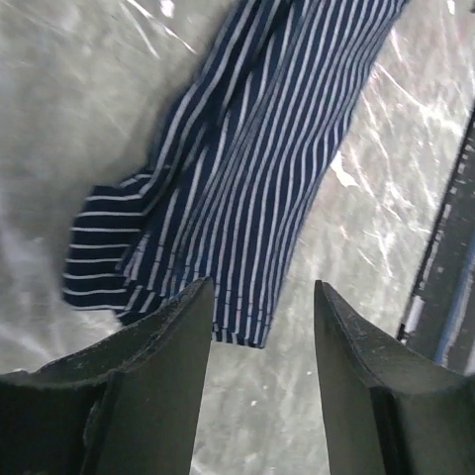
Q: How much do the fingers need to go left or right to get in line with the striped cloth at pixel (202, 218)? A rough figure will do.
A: Around 30 millimetres to the left.
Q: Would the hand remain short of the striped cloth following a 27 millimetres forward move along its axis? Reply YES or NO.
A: YES
